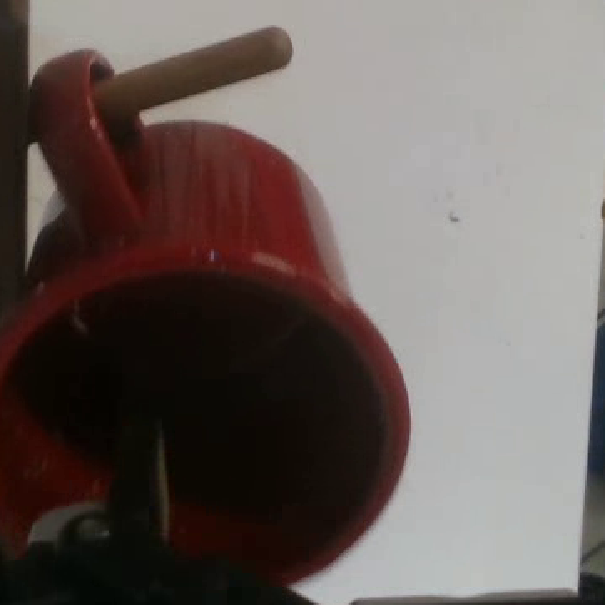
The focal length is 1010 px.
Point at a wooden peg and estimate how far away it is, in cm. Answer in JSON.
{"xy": [194, 69], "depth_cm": 21.3}
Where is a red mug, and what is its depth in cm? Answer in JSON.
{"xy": [219, 366], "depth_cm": 30.6}
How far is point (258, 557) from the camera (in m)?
0.25
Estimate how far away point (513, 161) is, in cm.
60.2
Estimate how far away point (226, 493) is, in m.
0.28
